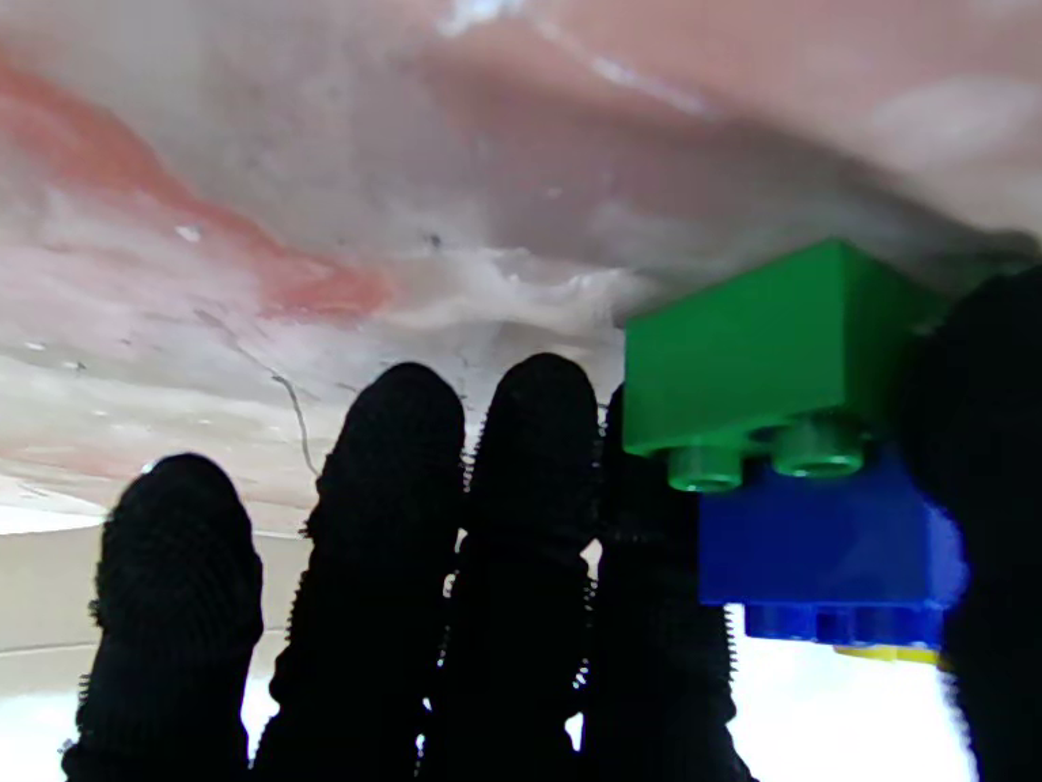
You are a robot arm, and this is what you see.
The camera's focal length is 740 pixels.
From the image, the width of the green brick @ (x=758, y=362) is estimated at 3 cm.
From the look of it, the green brick @ (x=758, y=362) is 8 cm from the camera.
The distance between the camera and the offset blue brick @ (x=832, y=552) comes out to 9 cm.
